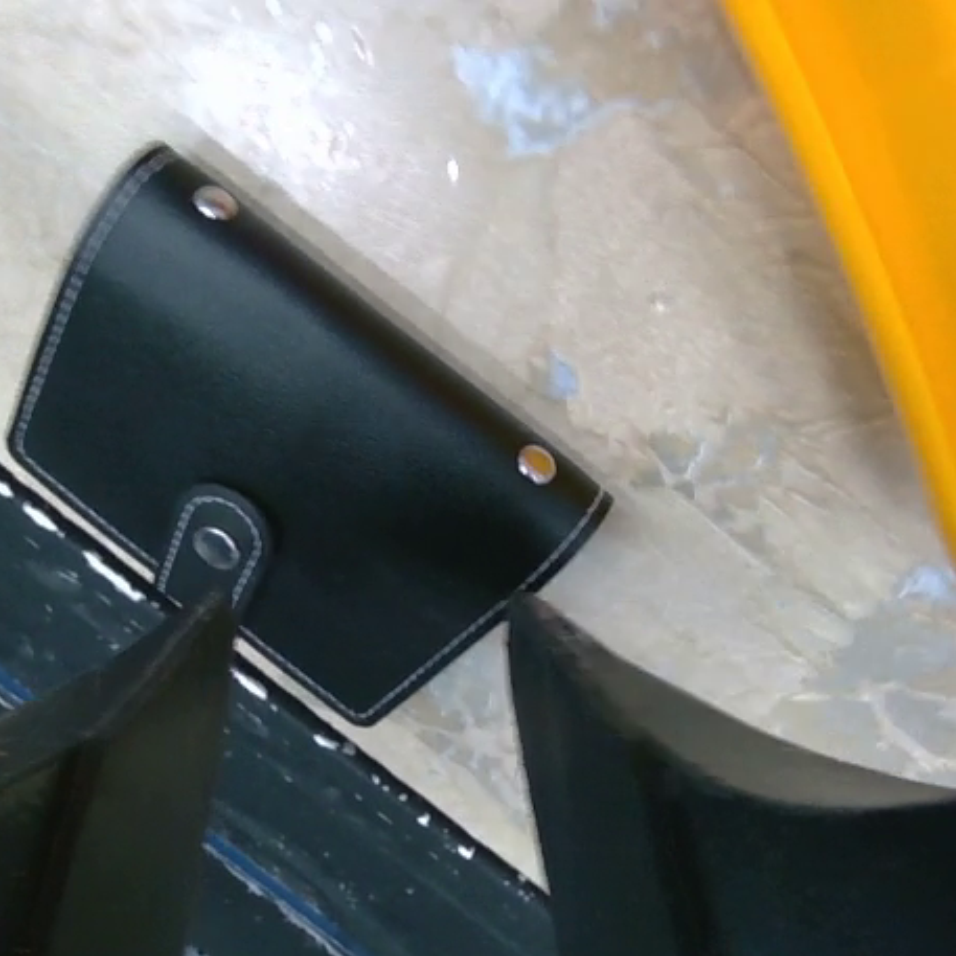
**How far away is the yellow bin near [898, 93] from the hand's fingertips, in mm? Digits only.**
105

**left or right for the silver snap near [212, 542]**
left

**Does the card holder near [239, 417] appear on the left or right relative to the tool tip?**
left

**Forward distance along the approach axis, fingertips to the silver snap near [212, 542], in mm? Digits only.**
20

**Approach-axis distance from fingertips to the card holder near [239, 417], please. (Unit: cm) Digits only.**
3.1

